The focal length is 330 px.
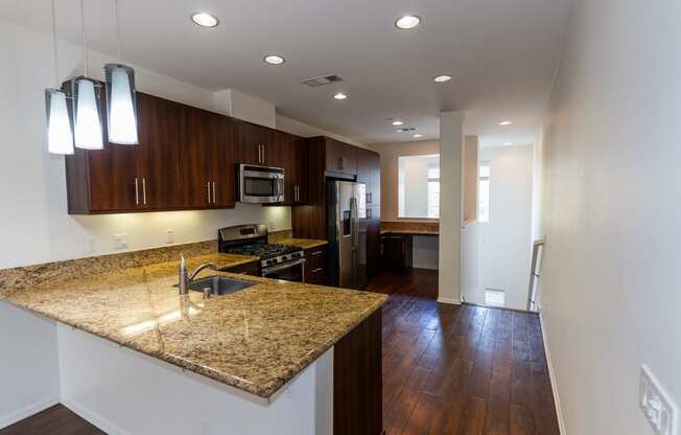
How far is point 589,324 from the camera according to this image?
1.47 meters

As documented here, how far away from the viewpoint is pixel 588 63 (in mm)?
1643

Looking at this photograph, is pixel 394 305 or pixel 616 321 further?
pixel 394 305

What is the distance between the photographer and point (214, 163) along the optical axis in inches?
124

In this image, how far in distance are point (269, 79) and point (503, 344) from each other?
11.5 ft

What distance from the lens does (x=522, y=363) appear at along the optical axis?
2.91 m

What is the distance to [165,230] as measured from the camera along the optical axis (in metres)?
3.05

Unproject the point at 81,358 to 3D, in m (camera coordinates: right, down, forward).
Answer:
(-1.79, 0.97, 2.27)

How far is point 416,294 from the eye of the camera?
16.5ft

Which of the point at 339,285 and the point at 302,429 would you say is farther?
the point at 339,285

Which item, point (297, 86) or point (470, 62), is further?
point (297, 86)

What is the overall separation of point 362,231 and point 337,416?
12.5 feet

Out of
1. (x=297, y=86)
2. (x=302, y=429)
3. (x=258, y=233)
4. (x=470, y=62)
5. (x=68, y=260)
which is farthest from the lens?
(x=258, y=233)

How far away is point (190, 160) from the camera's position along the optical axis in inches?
115

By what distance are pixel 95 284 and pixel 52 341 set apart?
0.69 metres

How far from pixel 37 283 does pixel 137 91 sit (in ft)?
5.23

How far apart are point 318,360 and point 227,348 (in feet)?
1.25

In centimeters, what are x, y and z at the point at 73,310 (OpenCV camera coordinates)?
(-136, 47, 166)

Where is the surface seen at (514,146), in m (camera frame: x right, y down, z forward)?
(3.94, -1.60, 7.41)

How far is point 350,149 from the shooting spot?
520cm

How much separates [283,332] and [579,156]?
1787 mm

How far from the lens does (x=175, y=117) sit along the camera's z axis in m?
2.79

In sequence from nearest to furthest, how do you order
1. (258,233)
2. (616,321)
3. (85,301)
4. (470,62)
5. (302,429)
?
(616,321) → (302,429) → (85,301) → (470,62) → (258,233)
